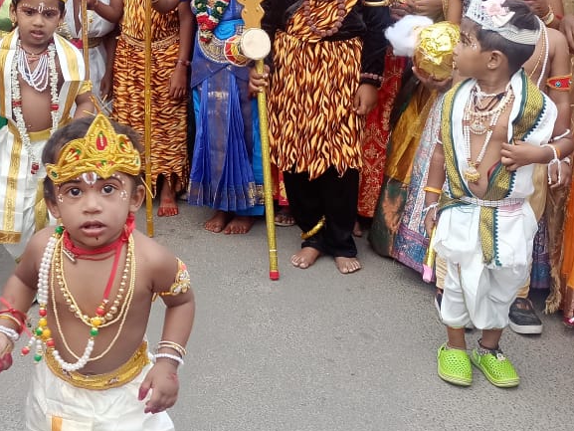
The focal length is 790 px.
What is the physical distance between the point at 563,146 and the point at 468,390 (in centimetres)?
94

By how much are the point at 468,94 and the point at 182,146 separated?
216 centimetres

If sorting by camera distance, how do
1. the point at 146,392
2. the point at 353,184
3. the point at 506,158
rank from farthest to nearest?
1. the point at 353,184
2. the point at 506,158
3. the point at 146,392

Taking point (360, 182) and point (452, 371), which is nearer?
point (452, 371)

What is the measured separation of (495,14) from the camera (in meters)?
2.79

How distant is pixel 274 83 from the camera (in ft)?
13.4

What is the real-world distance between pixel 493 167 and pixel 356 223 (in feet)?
5.33

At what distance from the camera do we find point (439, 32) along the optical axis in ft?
10.6

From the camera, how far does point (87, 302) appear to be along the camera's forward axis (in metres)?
1.93

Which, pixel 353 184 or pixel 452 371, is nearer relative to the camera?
pixel 452 371

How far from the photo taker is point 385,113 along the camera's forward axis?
424cm

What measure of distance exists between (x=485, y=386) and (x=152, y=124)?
2424 mm

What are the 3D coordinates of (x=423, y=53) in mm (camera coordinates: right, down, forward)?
(552, -666, 3275)

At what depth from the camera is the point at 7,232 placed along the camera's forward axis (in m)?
3.44

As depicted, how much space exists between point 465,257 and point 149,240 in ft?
4.43

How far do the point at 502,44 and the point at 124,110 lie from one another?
98.8 inches

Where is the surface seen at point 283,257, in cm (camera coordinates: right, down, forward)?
(-3, 21, 417)

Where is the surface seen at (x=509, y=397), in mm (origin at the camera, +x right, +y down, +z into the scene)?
(766, 628, 2972)

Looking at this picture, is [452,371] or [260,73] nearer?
[452,371]

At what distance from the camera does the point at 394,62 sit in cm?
423

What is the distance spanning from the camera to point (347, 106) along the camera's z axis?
3.90m

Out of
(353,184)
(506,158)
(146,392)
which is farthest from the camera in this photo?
(353,184)

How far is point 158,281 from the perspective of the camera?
196cm
